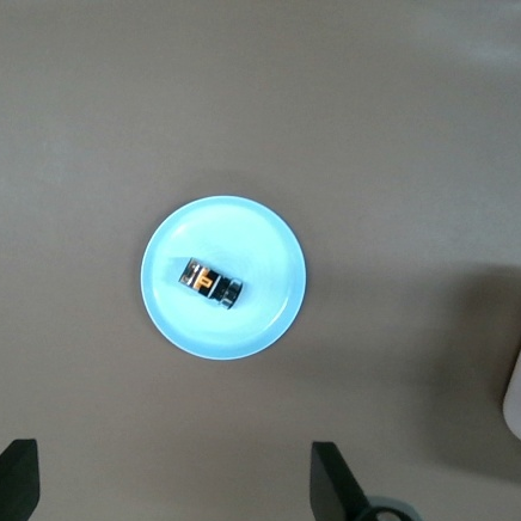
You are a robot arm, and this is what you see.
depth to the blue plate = 20.8 inches.
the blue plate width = 7.3 inches.
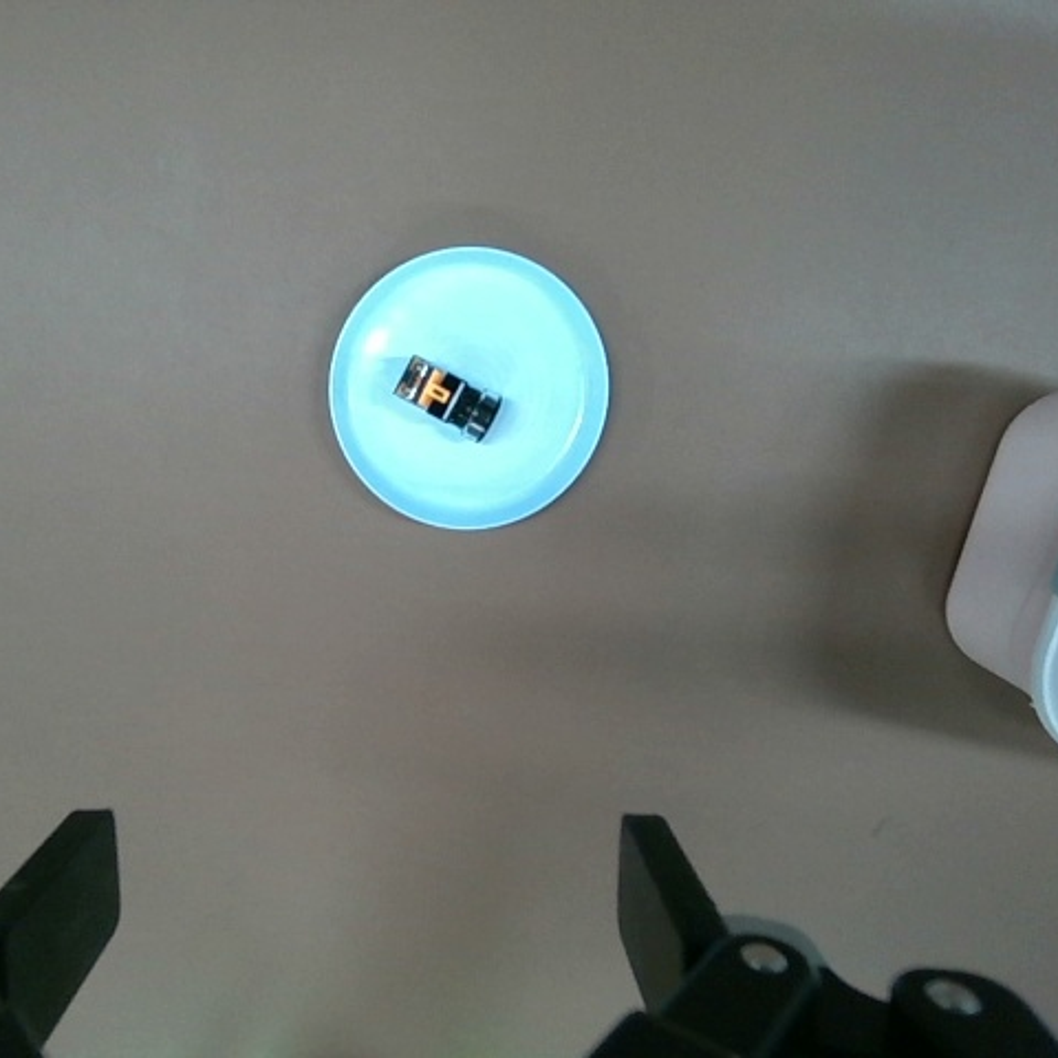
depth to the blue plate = 22.5 inches.
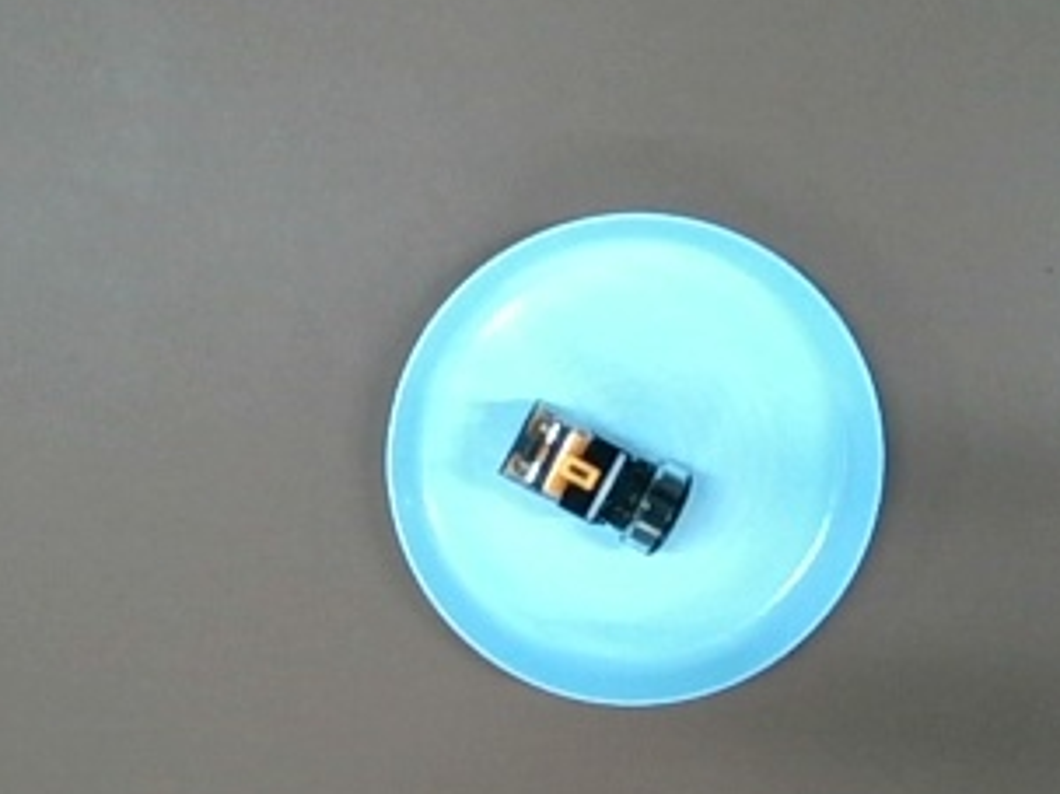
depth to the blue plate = 20.3 inches.
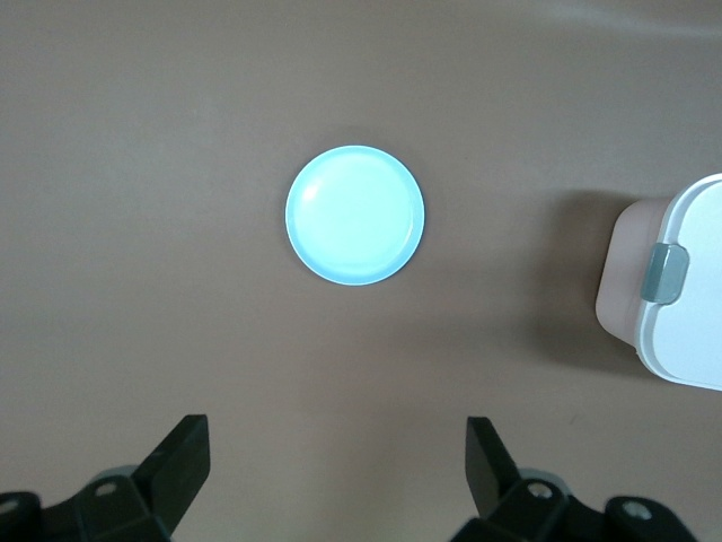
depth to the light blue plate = 23.5 inches.
